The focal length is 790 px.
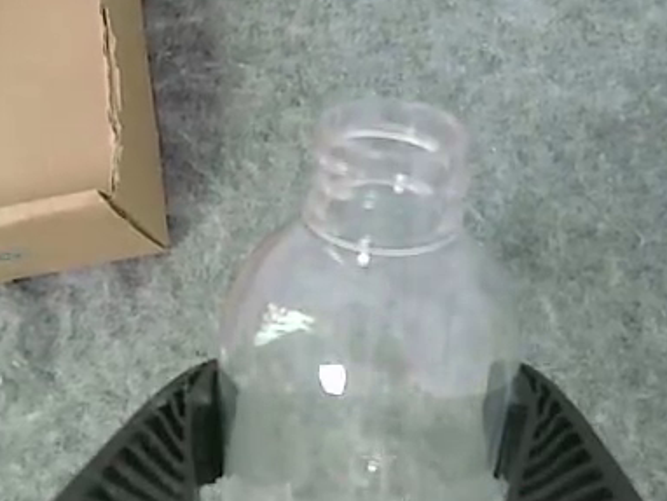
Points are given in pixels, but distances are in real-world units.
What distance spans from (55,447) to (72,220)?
7.8 centimetres

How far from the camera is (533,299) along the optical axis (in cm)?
22.9

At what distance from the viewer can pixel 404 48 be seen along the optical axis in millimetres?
250

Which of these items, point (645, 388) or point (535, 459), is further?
point (645, 388)

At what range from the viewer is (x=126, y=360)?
246 mm

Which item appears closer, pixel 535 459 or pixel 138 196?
pixel 535 459

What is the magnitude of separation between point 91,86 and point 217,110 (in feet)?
0.149

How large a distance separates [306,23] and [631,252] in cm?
12.5

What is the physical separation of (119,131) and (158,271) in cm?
5.2

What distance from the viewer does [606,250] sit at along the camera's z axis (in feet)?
0.747

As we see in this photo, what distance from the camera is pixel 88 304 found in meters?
0.250

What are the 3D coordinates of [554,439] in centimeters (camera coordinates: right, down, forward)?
(3.2, 2.8, 11.3)

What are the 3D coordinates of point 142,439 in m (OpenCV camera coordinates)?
(-0.027, 0.027, 0.114)

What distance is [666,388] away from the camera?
218mm

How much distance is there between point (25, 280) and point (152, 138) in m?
0.059

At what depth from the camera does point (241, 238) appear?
247 millimetres

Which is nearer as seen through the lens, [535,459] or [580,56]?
[535,459]

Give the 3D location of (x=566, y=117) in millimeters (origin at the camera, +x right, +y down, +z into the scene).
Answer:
(71, -41, 238)

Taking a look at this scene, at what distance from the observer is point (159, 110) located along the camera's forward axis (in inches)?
10.26

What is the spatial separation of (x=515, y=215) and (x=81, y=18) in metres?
0.161

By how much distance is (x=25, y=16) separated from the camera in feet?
0.912
